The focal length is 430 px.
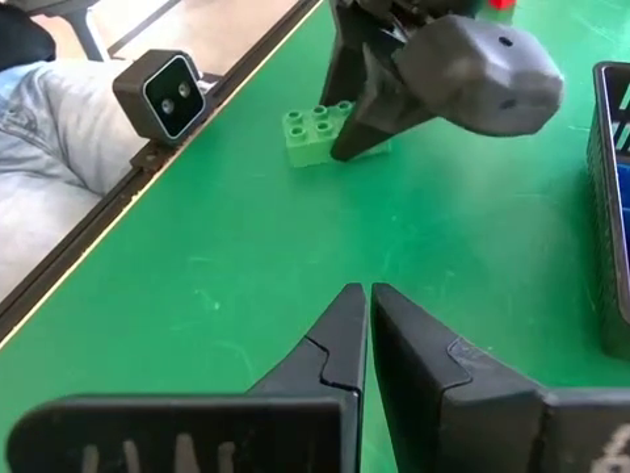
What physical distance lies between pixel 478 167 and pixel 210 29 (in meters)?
1.79

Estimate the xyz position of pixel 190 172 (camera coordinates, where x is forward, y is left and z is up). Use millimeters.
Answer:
(283, 80, 41)

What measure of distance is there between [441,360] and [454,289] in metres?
0.15

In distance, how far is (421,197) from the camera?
0.24 m

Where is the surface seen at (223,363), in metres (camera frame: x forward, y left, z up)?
(0.202, 0.042, -0.059)

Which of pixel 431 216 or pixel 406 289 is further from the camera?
pixel 431 216

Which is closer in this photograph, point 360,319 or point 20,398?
point 360,319

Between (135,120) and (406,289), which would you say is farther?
(135,120)

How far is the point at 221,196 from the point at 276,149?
0.164 ft

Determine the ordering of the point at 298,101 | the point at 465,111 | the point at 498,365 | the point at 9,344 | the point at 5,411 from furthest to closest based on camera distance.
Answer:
1. the point at 298,101
2. the point at 9,344
3. the point at 5,411
4. the point at 465,111
5. the point at 498,365

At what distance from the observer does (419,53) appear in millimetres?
170

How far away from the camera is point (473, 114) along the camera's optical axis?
16.7cm

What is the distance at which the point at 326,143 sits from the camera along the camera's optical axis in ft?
0.86

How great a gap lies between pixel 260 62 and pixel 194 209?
15.9 centimetres

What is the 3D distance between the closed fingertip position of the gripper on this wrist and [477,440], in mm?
63

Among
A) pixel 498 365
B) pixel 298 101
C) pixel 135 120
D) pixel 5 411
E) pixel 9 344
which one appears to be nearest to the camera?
pixel 498 365

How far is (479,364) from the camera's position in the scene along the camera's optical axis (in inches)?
2.56

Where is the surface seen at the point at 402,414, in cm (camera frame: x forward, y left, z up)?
(7.7, -1.6, -3.2)

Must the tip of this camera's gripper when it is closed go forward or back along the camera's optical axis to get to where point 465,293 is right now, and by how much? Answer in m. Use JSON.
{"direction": "forward", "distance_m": 0.096}

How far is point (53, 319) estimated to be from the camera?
0.23m

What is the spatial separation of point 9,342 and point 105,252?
0.06 metres

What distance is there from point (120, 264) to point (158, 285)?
0.03 metres

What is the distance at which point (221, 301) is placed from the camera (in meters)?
0.22

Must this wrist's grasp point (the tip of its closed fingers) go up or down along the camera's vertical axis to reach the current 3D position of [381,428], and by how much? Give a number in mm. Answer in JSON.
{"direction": "down", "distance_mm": 60}

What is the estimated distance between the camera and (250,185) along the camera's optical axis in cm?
26.9

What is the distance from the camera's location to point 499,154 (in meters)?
0.26

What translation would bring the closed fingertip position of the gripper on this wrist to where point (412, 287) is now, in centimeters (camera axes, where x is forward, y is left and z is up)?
(10.3, -3.2, -0.6)
